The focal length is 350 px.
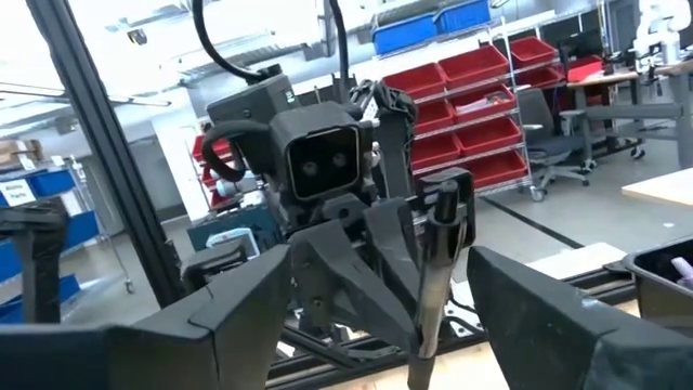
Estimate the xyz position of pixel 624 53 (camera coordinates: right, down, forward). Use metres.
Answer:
(2.456, -1.273, 3.080)

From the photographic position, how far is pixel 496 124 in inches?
130.35

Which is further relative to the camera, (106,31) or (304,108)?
(106,31)

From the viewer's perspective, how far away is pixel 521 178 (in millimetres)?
3328

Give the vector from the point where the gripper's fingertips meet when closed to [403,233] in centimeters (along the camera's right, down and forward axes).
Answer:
(2.1, 0.2, 9.0)

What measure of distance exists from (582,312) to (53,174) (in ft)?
14.01

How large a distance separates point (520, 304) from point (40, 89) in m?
4.50

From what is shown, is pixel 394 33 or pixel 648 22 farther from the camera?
pixel 394 33

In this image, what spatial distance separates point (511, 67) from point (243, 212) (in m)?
2.69

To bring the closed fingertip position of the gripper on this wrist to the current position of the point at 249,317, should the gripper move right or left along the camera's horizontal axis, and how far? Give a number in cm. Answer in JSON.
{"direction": "left", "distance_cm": 3.1}

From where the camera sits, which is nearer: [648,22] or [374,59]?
[648,22]

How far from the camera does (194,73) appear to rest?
4.45 meters

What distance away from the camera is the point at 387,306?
152 millimetres

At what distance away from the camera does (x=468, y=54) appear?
331.0 cm

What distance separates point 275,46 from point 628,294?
4.36 metres

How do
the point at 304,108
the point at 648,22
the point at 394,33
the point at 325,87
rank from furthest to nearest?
the point at 325,87
the point at 394,33
the point at 648,22
the point at 304,108

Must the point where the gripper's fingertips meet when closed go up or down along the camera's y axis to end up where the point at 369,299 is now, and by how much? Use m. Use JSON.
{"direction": "down", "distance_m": 0.028}

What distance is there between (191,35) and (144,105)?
119.2 cm

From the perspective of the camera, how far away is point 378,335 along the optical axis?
0.525 feet

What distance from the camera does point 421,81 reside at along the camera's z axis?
3363 mm

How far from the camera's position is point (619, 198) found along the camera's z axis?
281.7cm

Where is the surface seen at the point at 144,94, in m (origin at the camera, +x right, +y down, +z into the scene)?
(-2.568, -1.291, 4.393)

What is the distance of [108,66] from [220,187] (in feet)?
9.47

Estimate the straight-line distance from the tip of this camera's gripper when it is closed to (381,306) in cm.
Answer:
5.2

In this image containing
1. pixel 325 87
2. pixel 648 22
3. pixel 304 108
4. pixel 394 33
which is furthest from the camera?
pixel 325 87

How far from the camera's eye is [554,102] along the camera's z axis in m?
3.61

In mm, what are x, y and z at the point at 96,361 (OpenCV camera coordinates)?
(-25, 16, 35)
